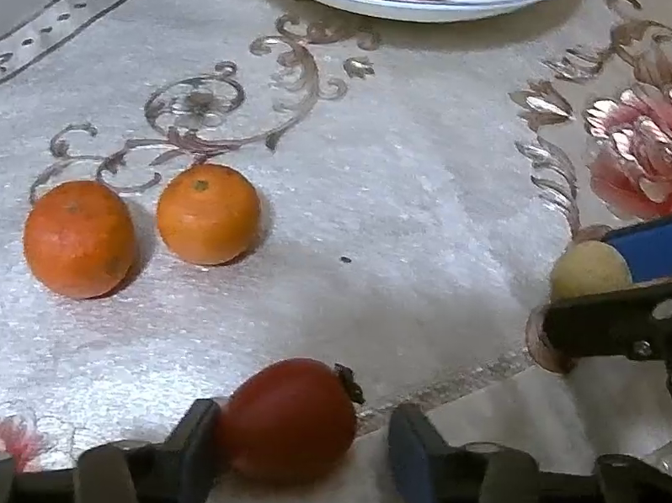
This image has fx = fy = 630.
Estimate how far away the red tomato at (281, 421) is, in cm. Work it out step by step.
Physical span ≈ 3.3 cm
Edges: (221, 407), (354, 439)
Apparent span = √((354 - 221)² + (439 - 407)²) = 137 px
Depth = focal length · physical span / apparent span = 630 · 3.3 / 137 = 15.2 cm
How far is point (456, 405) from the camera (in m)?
0.17
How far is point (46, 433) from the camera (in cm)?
16.2
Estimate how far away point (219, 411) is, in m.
0.15
